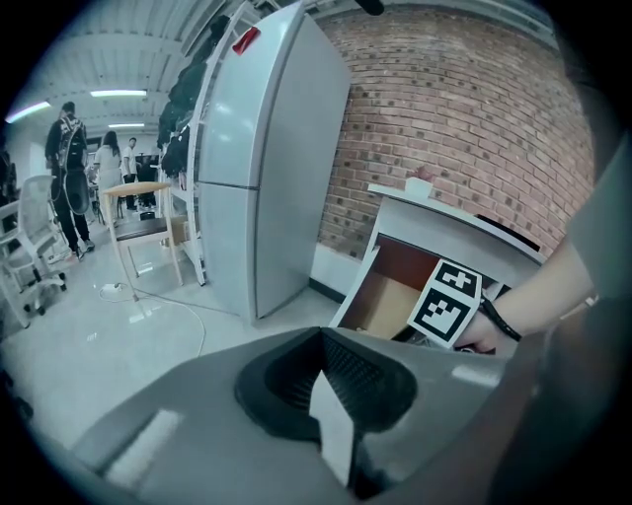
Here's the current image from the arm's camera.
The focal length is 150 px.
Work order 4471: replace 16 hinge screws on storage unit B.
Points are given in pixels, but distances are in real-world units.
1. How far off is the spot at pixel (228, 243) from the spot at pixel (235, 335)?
Straight line: 18.6 inches.
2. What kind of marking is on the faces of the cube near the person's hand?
The cube's faces carry black-and-white square marker patterns.
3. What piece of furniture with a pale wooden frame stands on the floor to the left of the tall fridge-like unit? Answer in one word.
Chair
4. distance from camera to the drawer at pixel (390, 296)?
About 14.8 inches.
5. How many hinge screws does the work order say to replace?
The work order says to replace 16 hinge screws.
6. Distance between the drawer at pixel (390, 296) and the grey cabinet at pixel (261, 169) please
Best guess: 22.1 inches.
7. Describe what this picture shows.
A wide fisheye view of an indoor workspace shows an arm reaching in from the right beside an open drawer, with a tall pale appliance in the middle and people standing in the background on the left.
